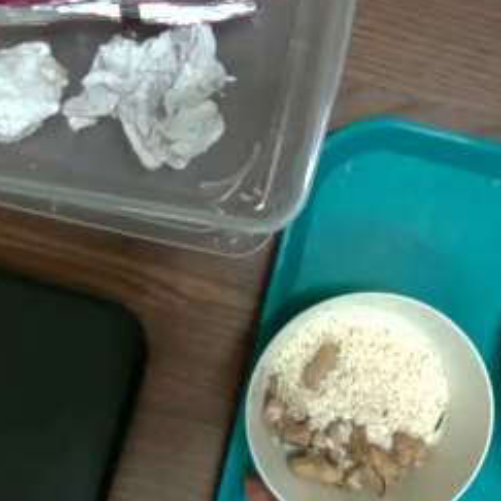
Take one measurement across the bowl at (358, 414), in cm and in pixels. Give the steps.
Physical span ~ 12.0 cm
Edge pixels: (246, 414), (493, 414)
Span in the image = 493 - 246 = 247 px
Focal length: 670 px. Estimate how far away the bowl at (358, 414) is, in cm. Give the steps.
Distance = focal length * physical span / span in the image = 670 * 12.0 / 247 = 32.6 cm
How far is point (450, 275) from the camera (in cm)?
36.3
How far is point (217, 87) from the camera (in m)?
0.33
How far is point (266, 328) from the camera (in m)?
0.36
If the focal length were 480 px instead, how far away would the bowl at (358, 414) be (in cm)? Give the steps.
Distance = focal length * physical span / span in the image = 480 * 12.0 / 247 = 23.3 cm
